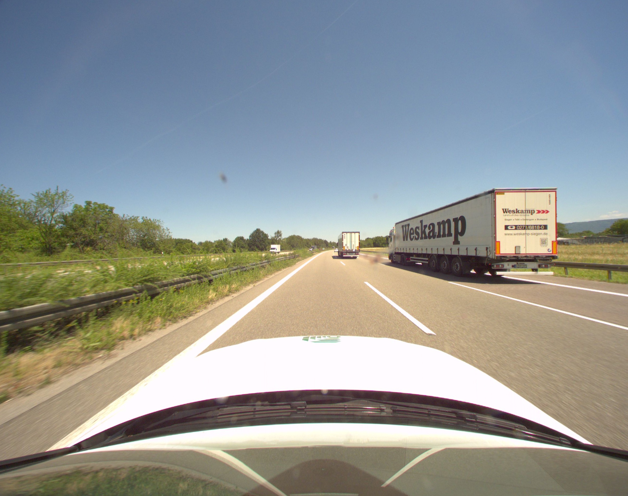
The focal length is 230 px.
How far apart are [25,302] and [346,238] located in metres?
31.5

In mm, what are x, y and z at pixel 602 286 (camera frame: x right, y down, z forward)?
(10917, 1510, 9026)

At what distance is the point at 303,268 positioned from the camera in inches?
731

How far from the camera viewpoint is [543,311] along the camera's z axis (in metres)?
5.52

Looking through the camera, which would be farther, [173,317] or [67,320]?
[173,317]

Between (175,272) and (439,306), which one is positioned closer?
(439,306)

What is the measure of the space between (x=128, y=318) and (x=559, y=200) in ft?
45.5

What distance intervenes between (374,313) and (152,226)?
167 ft

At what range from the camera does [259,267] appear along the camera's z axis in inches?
566

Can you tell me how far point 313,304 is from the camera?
638 cm

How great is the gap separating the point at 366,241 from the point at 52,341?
32.0 meters

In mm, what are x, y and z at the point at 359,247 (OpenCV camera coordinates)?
(5903, 85, 33644)

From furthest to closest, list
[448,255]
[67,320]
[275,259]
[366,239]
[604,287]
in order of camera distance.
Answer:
[366,239]
[275,259]
[448,255]
[604,287]
[67,320]

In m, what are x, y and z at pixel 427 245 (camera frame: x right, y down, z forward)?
(7.53, -0.09, 16.13)

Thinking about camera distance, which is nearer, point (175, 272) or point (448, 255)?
point (175, 272)

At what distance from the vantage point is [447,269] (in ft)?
45.0

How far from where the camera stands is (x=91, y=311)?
15.0 ft

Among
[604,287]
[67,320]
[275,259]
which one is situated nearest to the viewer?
[67,320]

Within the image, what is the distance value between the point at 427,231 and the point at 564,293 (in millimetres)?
9023

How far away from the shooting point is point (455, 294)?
7.56 m

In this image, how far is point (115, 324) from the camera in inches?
173

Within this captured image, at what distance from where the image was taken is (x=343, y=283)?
33.2ft

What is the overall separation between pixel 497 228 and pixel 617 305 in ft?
14.1
